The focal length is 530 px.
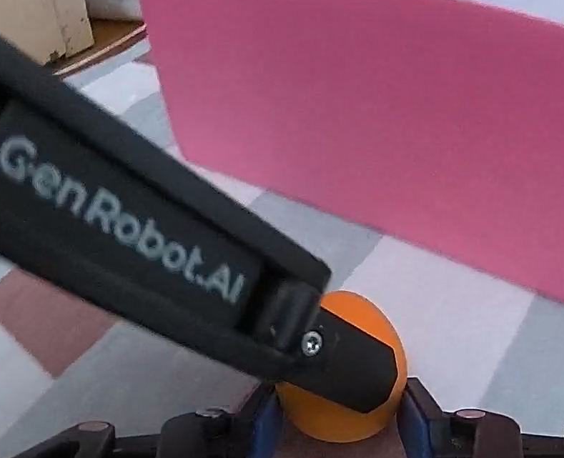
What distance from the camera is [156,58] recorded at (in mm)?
237

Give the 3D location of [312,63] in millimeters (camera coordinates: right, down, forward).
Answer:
(10, -60, 187)

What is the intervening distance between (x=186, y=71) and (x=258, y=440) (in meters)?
0.177

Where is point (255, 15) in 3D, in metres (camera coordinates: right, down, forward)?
(-0.011, -0.079, 0.187)

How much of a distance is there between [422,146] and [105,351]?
13.9cm

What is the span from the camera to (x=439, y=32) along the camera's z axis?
14.8 cm

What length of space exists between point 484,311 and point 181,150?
17.0 centimetres

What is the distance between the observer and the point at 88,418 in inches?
6.68

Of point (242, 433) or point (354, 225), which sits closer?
point (242, 433)

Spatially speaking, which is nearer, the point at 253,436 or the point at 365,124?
the point at 253,436

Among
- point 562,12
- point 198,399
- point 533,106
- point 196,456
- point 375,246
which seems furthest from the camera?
point 562,12

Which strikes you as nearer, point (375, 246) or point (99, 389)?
point (99, 389)

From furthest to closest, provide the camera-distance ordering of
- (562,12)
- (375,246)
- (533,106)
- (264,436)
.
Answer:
(562,12) > (375,246) > (533,106) > (264,436)

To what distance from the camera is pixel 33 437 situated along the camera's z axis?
0.540ft

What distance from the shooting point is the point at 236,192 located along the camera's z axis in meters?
0.252

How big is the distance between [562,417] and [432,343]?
2.11 inches

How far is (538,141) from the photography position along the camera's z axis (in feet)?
0.492

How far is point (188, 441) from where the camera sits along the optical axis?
0.274ft

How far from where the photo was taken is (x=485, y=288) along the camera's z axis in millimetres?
195

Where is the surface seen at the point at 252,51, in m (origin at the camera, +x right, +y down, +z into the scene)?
(-0.012, -0.069, 0.199)

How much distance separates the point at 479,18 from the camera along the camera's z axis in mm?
137

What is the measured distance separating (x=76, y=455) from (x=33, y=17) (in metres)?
0.408

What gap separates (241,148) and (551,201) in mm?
138
